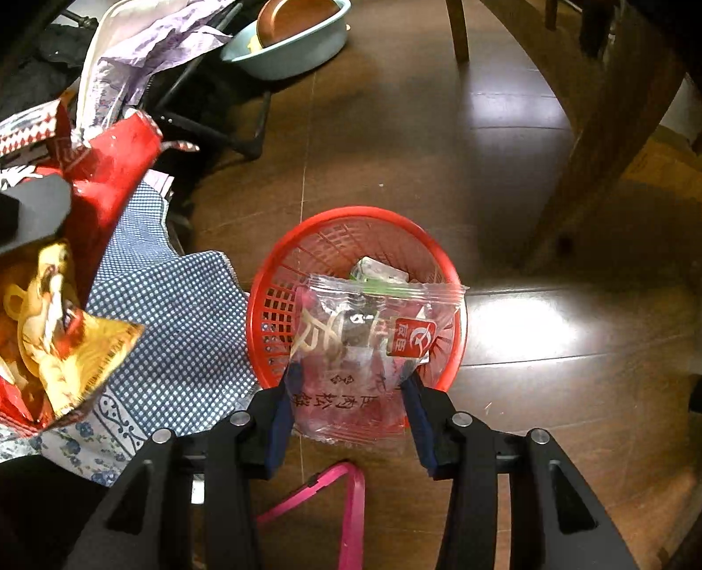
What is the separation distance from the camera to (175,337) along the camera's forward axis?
21.2 cm

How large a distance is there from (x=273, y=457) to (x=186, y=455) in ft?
0.091

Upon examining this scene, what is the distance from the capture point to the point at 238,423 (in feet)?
0.231

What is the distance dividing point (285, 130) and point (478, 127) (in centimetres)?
42.0

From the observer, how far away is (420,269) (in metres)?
0.273

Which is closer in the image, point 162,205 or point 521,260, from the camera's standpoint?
point 521,260

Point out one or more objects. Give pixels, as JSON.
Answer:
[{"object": "clear plastic packet", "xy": [364, 347]}, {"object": "light blue basin", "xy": [293, 43]}]

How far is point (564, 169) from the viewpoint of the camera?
0.323 meters

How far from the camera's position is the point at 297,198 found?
1.621 feet

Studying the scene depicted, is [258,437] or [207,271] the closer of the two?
[258,437]

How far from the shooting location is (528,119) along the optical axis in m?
0.359

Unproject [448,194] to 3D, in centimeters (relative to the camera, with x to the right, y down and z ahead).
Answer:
(15.1, -14.3, 39.1)

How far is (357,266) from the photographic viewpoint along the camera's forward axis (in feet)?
1.042

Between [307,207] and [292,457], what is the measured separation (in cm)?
45.2

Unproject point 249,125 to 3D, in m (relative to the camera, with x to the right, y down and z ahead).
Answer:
(-0.272, -0.435, 0.609)

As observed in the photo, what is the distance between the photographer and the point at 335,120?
0.505 m

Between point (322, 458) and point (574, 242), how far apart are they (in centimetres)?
52.6

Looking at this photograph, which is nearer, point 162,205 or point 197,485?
point 197,485
